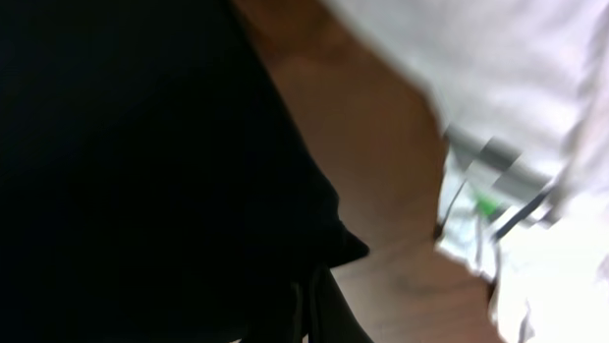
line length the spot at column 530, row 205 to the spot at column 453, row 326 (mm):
152
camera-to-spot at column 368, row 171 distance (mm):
237
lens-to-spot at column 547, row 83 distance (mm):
177
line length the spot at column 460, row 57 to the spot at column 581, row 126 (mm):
79
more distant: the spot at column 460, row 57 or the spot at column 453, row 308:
spot at column 453, row 308
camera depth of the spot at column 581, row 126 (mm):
180
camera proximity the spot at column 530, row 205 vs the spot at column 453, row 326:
spot at column 530, row 205
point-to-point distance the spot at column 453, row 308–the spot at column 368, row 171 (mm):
161
